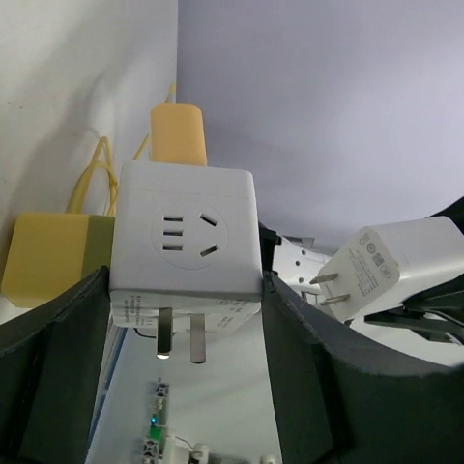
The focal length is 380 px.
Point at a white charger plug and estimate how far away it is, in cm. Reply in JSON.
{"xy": [391, 261], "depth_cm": 16.9}
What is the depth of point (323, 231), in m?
0.82
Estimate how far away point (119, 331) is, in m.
0.40
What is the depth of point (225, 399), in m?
1.43
